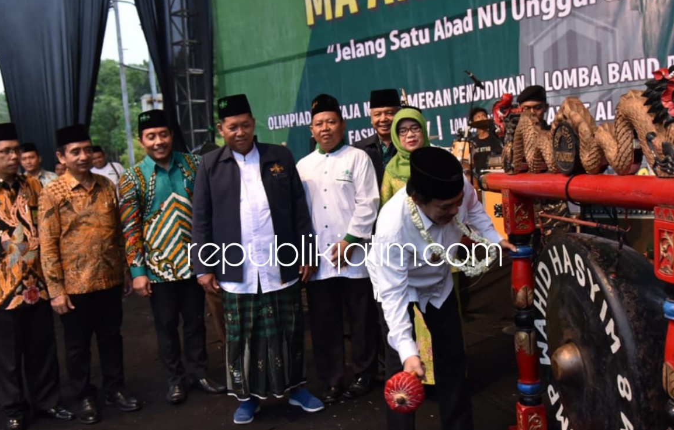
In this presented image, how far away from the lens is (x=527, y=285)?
2.67 meters

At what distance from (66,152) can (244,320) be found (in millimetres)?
1347

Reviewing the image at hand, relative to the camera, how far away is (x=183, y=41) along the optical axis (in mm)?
8508

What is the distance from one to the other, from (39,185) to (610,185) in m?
3.05

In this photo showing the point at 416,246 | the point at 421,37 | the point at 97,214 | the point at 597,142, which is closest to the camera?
the point at 597,142

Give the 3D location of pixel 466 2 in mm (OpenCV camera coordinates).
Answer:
(1180, -1941, 5828)

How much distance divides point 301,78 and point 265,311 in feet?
15.9

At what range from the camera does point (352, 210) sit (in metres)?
3.57

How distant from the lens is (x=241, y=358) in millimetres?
3380

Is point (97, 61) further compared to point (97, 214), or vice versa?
point (97, 61)

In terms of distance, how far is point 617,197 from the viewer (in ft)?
6.38

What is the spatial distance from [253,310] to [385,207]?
1157mm

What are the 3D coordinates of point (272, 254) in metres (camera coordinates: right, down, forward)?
(-0.34, 0.21, 3.38)

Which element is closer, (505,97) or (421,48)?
(505,97)

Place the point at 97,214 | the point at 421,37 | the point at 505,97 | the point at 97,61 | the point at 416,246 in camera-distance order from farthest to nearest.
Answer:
the point at 97,61 > the point at 421,37 > the point at 97,214 > the point at 505,97 > the point at 416,246

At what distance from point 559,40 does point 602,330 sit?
3.76 metres

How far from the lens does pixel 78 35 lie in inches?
306

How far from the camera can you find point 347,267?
11.6 ft

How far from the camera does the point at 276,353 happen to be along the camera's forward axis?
342cm

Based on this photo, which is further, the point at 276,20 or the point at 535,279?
the point at 276,20

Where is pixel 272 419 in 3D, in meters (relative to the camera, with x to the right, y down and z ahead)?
(-0.34, 1.10, 3.43)

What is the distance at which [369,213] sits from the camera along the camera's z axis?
11.2 ft

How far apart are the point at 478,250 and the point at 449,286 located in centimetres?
37
